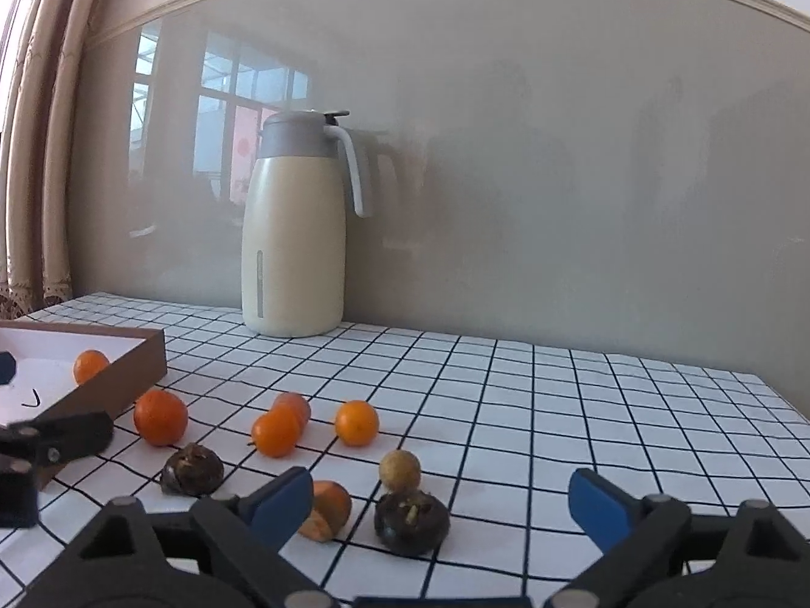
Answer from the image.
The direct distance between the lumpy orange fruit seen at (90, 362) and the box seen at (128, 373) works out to 48 mm.
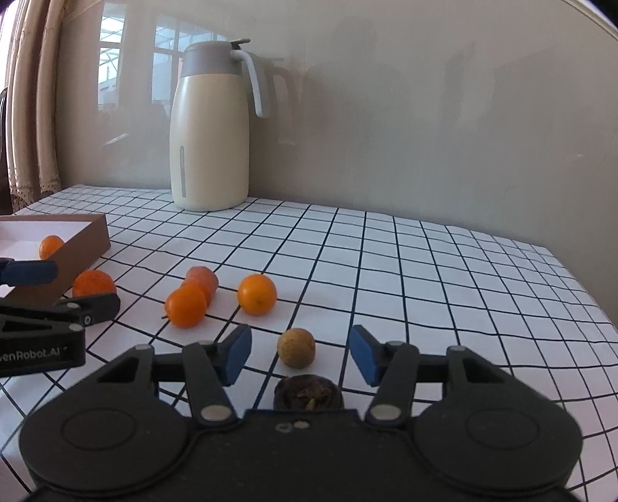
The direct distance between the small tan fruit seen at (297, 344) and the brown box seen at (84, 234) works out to 270 mm.
